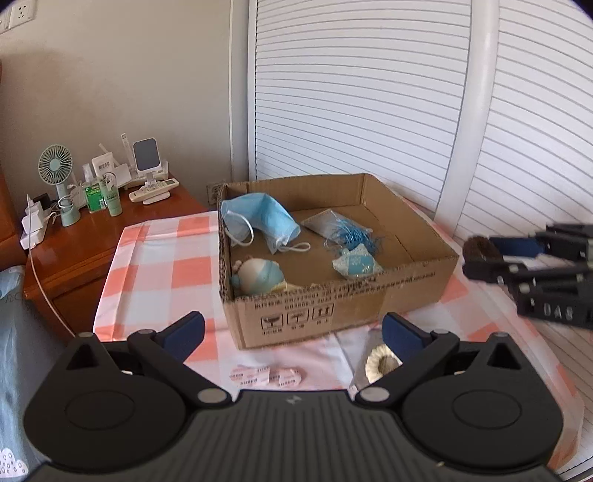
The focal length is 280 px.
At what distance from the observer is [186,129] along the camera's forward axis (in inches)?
33.68

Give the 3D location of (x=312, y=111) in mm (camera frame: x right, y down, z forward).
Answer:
(56, -384, 703)

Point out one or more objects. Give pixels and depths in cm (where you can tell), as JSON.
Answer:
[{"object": "cream scrunchie", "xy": [382, 365], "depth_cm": 23.3}, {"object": "wooden nightstand", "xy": [74, 244], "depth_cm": 48.6}, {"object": "small blue pouch", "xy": [355, 263], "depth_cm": 32.1}, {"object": "fan", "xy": [55, 170]}, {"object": "brown scrunchie", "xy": [480, 248], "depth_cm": 19.3}, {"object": "cardboard box", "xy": [333, 307], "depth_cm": 25.8}]

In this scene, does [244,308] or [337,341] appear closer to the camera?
[244,308]

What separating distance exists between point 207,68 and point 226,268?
0.856m

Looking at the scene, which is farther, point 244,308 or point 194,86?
point 194,86

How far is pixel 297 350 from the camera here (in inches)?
10.78

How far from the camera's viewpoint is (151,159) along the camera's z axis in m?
0.618

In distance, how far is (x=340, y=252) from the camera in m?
0.369

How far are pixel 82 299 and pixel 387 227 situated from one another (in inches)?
25.09

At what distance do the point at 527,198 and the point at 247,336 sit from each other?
1.549 ft

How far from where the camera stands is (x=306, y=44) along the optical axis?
0.607 meters

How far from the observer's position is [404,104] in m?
0.488

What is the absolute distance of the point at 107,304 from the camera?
0.996 ft

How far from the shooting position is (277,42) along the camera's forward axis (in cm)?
67.8

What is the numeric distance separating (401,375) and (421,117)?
55.5 centimetres

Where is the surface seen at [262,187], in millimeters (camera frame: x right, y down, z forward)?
(-48, -98, 434)

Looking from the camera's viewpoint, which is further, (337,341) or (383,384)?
(337,341)
